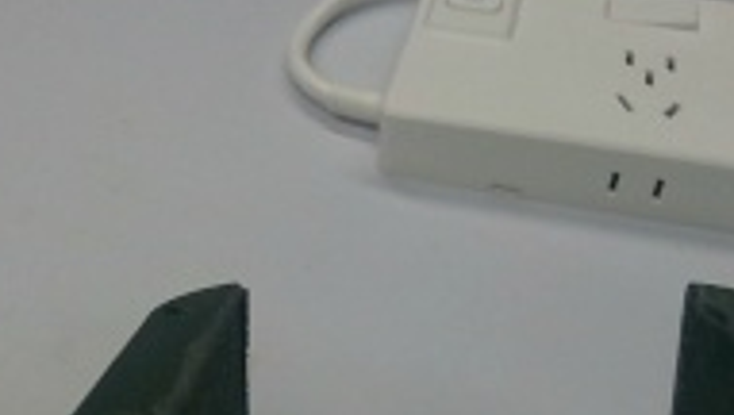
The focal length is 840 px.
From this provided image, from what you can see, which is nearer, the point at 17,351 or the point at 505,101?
the point at 17,351

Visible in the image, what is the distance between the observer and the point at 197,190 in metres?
0.259

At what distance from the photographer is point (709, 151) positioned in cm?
23.3

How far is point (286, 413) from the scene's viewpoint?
0.658 ft

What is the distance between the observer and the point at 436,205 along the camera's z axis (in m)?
0.253

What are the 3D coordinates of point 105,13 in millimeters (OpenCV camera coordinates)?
(-100, -73, 331)

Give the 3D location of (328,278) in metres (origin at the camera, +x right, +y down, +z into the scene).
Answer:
(-0.011, 0.020, 0.233)

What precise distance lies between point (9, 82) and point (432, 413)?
196 millimetres

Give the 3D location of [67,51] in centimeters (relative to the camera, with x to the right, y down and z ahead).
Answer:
(-10.9, -5.6, 31.3)

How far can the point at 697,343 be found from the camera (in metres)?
0.094

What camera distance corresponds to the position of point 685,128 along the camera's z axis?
0.240 meters

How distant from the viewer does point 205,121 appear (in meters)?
0.284

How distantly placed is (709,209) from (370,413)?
0.384 ft

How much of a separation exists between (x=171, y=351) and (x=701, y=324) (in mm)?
58

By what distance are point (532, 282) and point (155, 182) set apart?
11.9 centimetres

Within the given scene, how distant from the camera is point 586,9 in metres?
0.285

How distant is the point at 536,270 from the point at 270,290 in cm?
7.4

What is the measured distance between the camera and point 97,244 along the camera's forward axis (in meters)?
0.244

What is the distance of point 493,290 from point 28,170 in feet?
0.492
